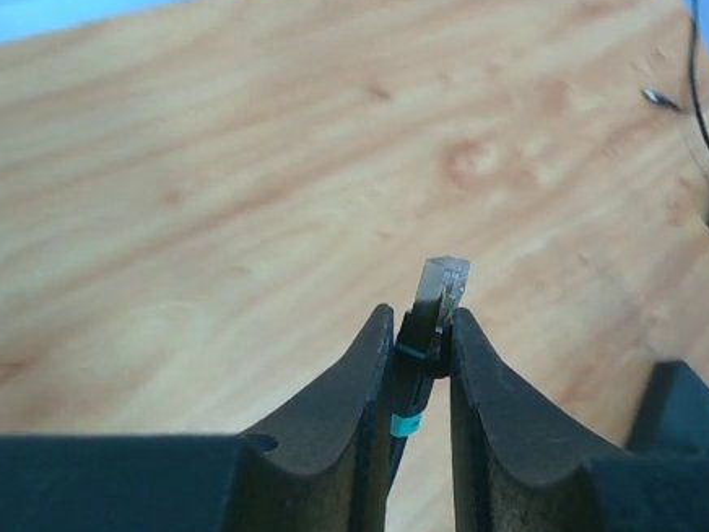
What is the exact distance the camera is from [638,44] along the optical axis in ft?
1.791

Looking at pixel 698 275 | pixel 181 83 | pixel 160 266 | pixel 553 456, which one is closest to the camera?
pixel 553 456

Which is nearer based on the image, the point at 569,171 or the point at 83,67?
the point at 83,67

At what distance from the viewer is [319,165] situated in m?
0.376

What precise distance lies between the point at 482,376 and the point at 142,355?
246 millimetres

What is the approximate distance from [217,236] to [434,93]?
0.600 feet

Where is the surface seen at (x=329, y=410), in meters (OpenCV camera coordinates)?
(-0.003, 0.020, 0.090)

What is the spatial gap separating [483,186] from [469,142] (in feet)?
0.105

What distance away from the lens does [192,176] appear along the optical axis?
34.2 cm

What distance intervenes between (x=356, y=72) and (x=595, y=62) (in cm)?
23.7

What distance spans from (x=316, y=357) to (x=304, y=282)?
0.042 m

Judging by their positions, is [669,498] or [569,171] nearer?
[669,498]

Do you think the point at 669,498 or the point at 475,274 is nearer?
the point at 669,498

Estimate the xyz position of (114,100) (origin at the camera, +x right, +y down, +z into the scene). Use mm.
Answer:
(-120, -84, 331)

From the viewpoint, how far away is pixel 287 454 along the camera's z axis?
7.3cm

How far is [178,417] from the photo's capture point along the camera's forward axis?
31.7cm

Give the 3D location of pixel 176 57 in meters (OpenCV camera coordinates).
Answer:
(-0.095, -0.112, 0.350)

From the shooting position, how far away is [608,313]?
0.463 m

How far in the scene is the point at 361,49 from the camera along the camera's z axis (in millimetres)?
406

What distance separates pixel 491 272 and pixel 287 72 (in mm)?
182

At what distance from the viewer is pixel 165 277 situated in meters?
0.326

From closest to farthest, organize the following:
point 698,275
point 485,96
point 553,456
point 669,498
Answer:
point 669,498 < point 553,456 < point 485,96 < point 698,275

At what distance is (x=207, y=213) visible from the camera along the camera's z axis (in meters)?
0.342
